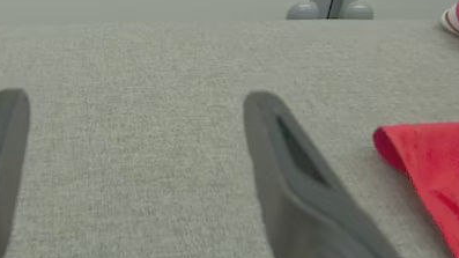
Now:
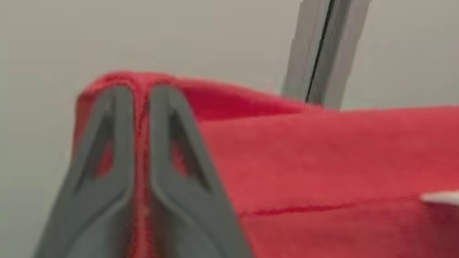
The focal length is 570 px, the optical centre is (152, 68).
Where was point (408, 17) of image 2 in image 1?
out of view
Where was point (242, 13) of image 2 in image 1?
out of view
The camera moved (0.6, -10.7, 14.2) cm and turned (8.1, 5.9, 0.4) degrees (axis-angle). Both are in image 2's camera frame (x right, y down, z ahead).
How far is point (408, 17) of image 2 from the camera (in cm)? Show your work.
Match in image 1: out of view, so can't triangulate
Depth ~ 53.7 cm
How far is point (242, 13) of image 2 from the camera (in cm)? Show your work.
Match in image 1: out of view, so can't triangulate
Depth ~ 50.9 cm
